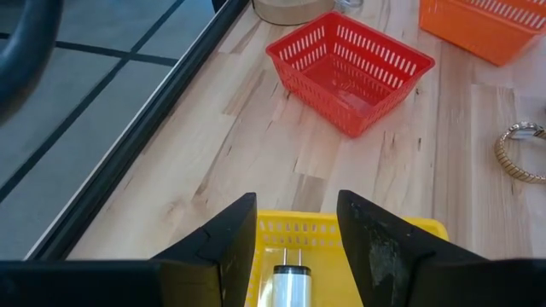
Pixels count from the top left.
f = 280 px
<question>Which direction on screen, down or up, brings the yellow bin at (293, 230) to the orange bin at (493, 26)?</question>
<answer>Up</answer>
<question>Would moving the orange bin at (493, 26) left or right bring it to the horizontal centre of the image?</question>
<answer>Left</answer>
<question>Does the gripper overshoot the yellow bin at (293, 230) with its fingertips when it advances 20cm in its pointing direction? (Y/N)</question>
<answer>Y</answer>
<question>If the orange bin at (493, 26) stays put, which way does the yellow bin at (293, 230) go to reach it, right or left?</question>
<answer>Right</answer>
